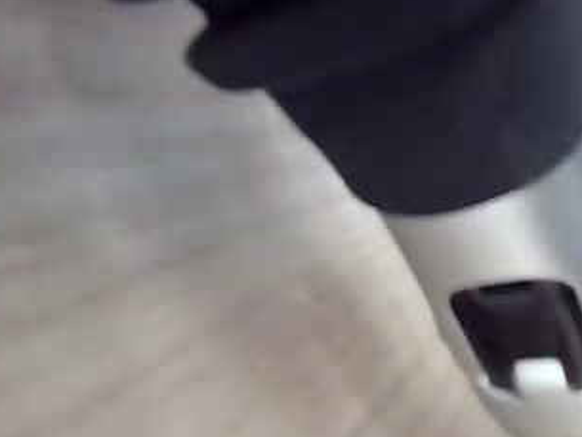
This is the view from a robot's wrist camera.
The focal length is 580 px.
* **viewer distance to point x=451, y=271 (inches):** 3
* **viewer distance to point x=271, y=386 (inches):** 4
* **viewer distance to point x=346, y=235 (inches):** 4
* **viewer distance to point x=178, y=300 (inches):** 3
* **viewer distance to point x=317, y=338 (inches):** 4
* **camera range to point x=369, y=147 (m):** 0.07
